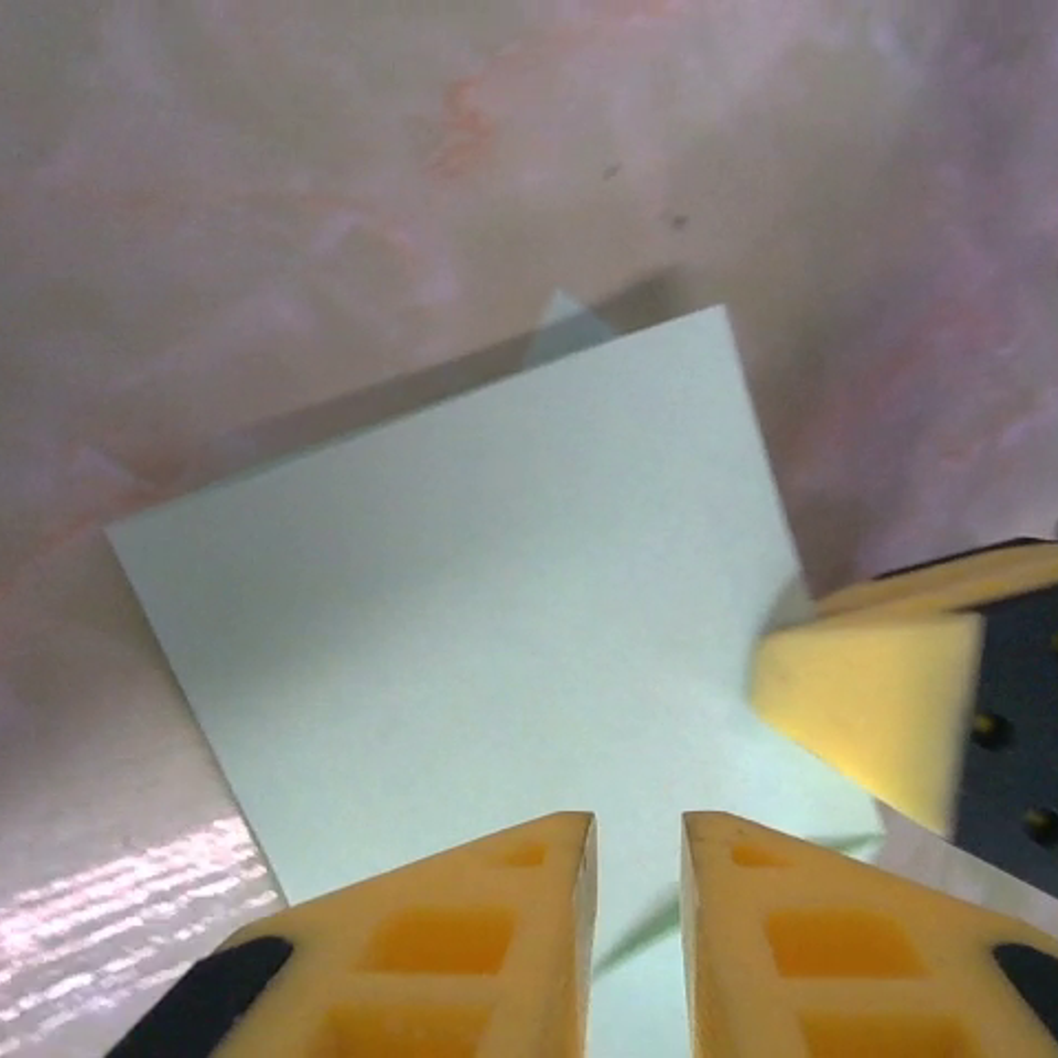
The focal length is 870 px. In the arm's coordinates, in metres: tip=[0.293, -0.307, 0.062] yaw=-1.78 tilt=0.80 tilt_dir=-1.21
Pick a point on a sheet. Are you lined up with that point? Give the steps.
Sheet: pixel (474, 618)
Spot straight below the gripper: (431, 694)
Error right in the picture ~ 0.007 m
Error up in the picture ~ 0.011 m
Picture right, in the arm's axes = (cos(yaw), sin(yaw)) = (cos(-1.78), sin(-1.78)) = (-0.208, -0.978)
Picture up, in the arm's axes = (-sin(yaw), cos(yaw)) = (0.978, -0.208)
Move = error right * picture right + error up * picture up = 0.007 * (-0.208, -0.978) + 0.011 * (0.978, -0.208) = (0.009, -0.009) m
Goal = tip + move = (0.293, -0.307) + (0.009, -0.009) = (0.302, -0.316) m
Distance to move = sqrt(0.009**2 + (-0.009)**2) = 0.013 m
Lined up (within 0.02 m)? 0.013 < 0.02, so yes
